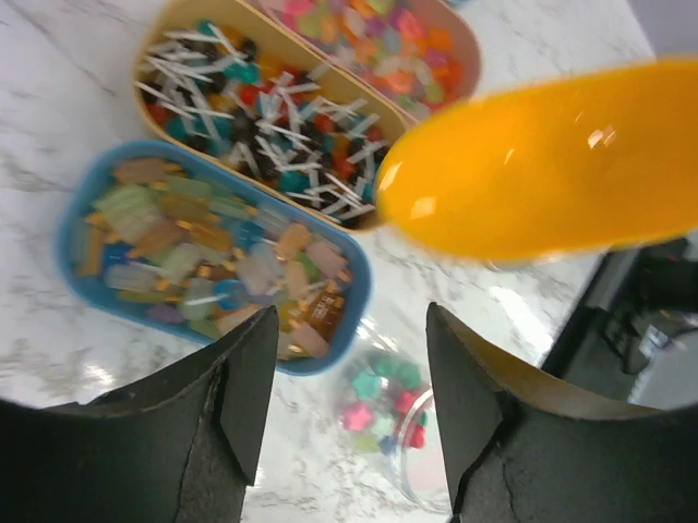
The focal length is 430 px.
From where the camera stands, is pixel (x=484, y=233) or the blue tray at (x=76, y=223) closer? Pixel (x=484, y=233)
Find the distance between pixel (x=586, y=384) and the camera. 47.6 centimetres
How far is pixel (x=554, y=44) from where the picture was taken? 45.3 centimetres
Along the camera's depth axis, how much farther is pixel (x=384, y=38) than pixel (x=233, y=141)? 4.6 centimetres
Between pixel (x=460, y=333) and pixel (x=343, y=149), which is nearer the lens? Pixel (x=460, y=333)
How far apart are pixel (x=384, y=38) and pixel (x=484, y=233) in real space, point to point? 24.2 centimetres
